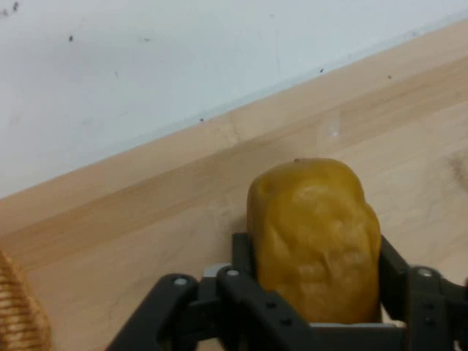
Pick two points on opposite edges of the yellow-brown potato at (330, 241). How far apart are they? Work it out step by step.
True span ≈ 4.4 cm
Opposite edges: (253, 241), (380, 241)
Span in pixels = 380 − 253 = 127 px
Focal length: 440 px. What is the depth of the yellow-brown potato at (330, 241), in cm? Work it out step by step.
Distance from the camera = focal length × true span / span in pixels = 440 × 4.4 / 127 = 15.2 cm
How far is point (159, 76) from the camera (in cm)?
26.3
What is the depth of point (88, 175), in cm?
24.4
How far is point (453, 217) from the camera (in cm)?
24.0
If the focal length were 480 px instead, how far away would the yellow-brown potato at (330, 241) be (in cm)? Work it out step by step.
Distance from the camera = focal length × true span / span in pixels = 480 × 4.4 / 127 = 16.6 cm
